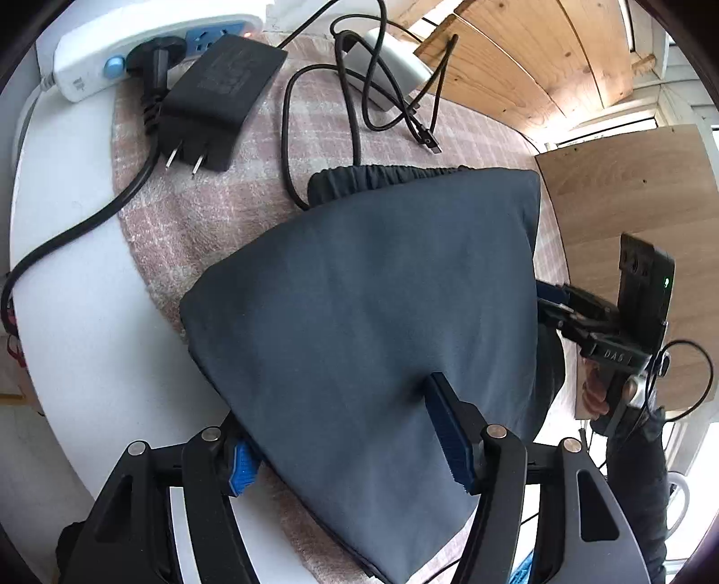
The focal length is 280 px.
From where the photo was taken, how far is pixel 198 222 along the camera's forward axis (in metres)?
0.11

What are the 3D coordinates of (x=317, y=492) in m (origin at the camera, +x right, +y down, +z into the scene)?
(-0.015, 0.072, 0.087)

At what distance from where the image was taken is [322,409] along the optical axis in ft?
0.31

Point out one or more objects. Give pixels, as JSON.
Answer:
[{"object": "black adapter", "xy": [216, 99]}, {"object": "white power strip", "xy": [86, 56]}, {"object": "black elastic waistband", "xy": [382, 173]}, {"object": "pink plaid cloth", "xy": [216, 202]}, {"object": "wooden board", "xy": [629, 216]}, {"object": "dark grey garment", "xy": [369, 306]}]

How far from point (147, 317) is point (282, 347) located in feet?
0.23

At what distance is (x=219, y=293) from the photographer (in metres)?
0.08

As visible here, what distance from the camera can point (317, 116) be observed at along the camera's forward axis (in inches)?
5.90

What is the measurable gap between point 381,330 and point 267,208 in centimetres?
8.4

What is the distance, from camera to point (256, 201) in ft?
0.42

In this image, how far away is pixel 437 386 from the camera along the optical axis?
0.10 meters

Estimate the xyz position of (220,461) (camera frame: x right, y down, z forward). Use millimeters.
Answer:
(-40, 46, 64)

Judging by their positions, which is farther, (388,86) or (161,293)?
(388,86)

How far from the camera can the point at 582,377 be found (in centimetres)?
42.6

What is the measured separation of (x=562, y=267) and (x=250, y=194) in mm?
510

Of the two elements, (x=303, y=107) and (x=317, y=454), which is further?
(x=303, y=107)

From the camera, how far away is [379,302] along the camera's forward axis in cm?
10.9

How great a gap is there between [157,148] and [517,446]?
183mm
